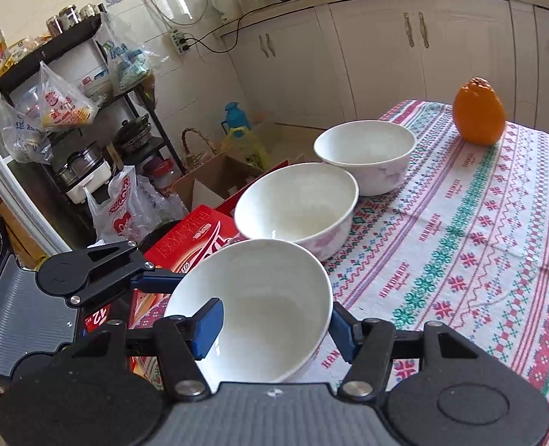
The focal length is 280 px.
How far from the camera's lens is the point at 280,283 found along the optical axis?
16.7cm

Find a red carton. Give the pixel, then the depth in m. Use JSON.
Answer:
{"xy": [192, 241], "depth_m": 0.586}

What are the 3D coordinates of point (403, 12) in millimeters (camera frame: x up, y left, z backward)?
(780, -465, -746)

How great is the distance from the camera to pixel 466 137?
316 mm

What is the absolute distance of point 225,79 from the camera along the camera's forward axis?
1.647 m

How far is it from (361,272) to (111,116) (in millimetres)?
1591

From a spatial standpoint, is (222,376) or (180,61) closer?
(222,376)

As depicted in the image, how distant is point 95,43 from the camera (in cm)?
107.8

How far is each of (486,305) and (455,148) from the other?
0.239 m

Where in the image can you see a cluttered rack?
(74, 132)

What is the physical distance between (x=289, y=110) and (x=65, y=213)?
136.4 cm

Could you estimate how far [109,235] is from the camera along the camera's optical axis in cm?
107.4

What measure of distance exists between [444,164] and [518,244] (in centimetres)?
14.6

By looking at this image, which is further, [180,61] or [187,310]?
[180,61]

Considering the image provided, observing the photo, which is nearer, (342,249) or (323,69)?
(342,249)

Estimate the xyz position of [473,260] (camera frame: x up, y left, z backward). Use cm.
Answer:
(-3.0, -17.4, -20.2)

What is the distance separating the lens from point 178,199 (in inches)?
42.22

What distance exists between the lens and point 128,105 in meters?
1.352

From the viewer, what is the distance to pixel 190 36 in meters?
1.371
